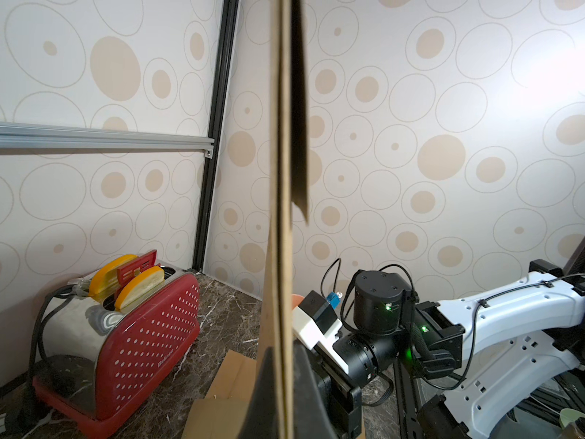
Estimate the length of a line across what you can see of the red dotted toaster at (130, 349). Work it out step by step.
Actual size ≈ 22.4 cm
Edge pixels: (73, 298), (163, 378)
Apparent size = √((163 - 73)² + (378 - 298)²) = 120 px
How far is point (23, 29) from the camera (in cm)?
35.7
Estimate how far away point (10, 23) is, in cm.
34.4
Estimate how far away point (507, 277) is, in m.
0.63
